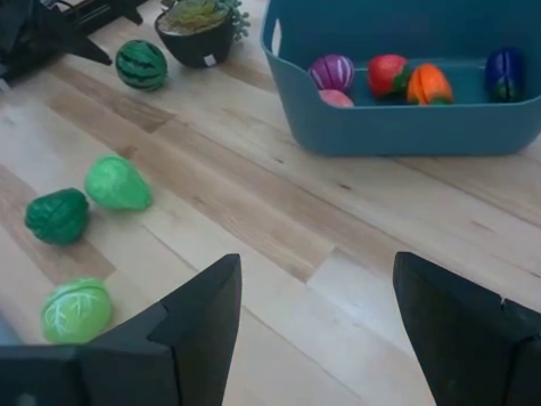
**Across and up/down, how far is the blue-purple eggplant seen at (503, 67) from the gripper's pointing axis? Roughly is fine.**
To line the gripper up with the blue-purple eggplant seen at (503, 67) in its own frame, it should move 22 cm to the right and 5 cm up.

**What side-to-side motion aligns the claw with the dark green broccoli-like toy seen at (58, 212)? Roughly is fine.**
Seen from the wrist camera, the dark green broccoli-like toy seen at (58, 212) is offset from the fingertips by 21 cm to the left.

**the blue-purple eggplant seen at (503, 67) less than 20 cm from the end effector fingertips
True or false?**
False.

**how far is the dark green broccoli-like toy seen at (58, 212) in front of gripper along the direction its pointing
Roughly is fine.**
The along-axis distance from the fingertips to the dark green broccoli-like toy seen at (58, 212) works out to 21 cm.

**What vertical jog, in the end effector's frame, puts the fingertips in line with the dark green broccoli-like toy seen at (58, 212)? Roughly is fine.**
The up/down move of the end effector in its own frame that lines it up with the dark green broccoli-like toy seen at (58, 212) is 7 cm down.

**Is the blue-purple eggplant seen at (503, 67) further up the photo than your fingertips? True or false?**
True.

